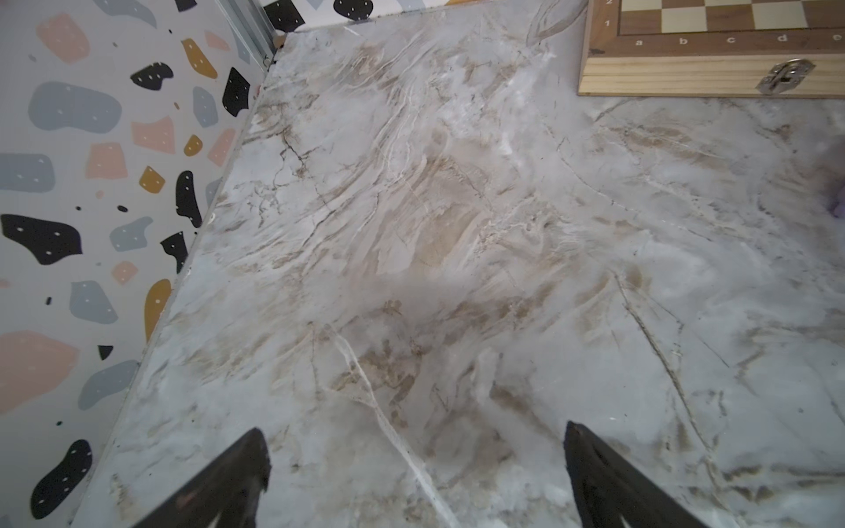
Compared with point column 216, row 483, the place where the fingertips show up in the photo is higher.
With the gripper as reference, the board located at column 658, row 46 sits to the right.
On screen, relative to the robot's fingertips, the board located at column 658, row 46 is higher.
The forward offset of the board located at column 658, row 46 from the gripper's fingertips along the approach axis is 0.184 m.
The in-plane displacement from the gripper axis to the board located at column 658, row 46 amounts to 0.165 m to the right and 0.127 m up.
